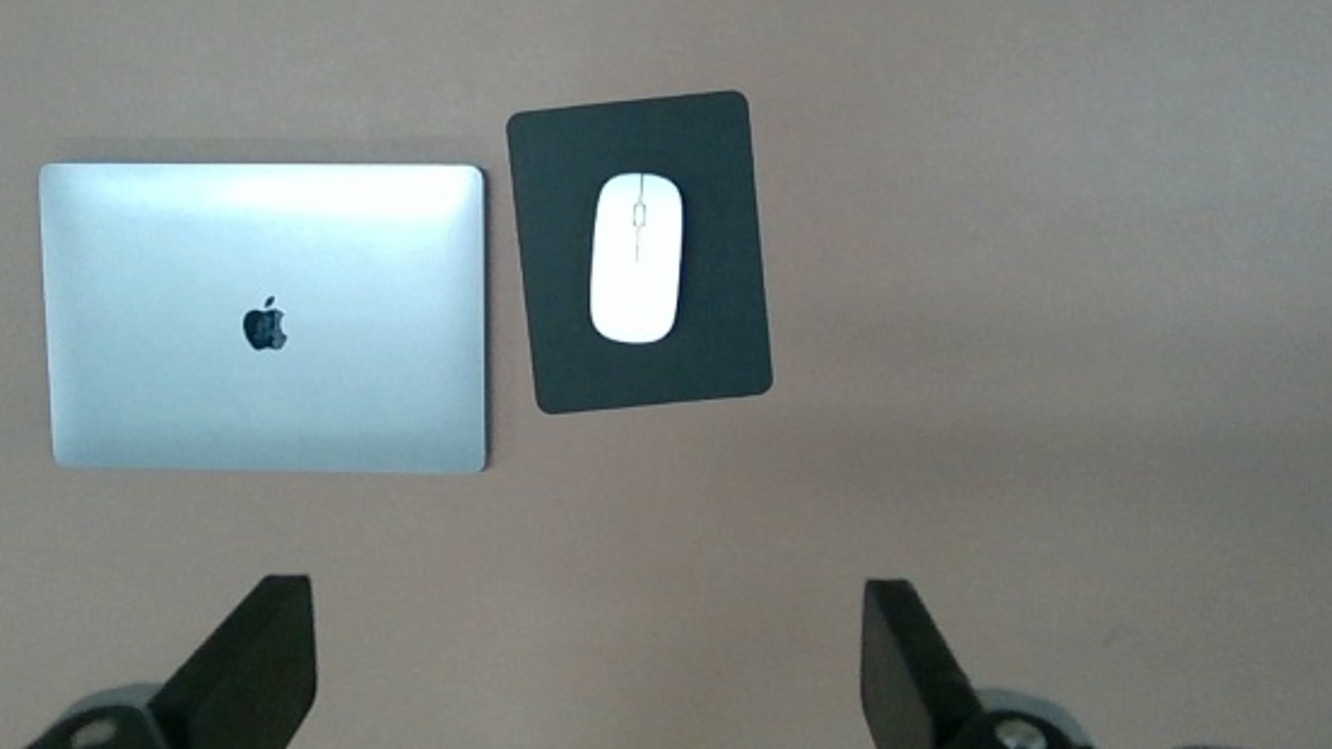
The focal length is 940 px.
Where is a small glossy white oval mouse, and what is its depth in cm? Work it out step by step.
Position in the image: (634, 254)
Edge pixels: (631, 343), (641, 175)
Apparent span = √((641 - 631)² + (343 - 175)²) = 168 px
Real span ≈ 11.1 cm
Distance from the camera = focal length × real span / apparent span = 940 × 11.1 / 168 = 62.1 cm
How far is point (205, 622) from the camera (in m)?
0.66
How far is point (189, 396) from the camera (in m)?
0.64
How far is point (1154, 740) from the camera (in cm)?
66.3
